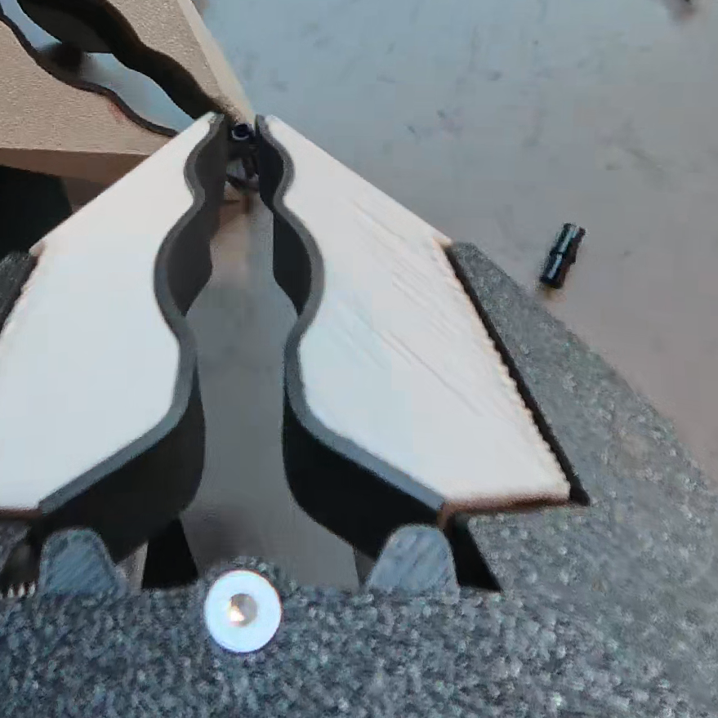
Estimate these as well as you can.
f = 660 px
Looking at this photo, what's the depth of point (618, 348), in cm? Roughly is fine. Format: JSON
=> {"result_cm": 17}
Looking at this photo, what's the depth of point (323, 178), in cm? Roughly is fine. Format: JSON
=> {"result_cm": 11}
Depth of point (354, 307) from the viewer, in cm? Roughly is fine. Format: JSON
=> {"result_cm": 9}
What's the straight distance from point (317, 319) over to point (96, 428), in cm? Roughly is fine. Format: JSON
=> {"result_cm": 3}
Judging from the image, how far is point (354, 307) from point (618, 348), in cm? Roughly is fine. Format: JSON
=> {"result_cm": 10}
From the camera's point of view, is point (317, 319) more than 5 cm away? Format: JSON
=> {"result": true}
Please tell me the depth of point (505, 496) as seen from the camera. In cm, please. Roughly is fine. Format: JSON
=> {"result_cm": 7}
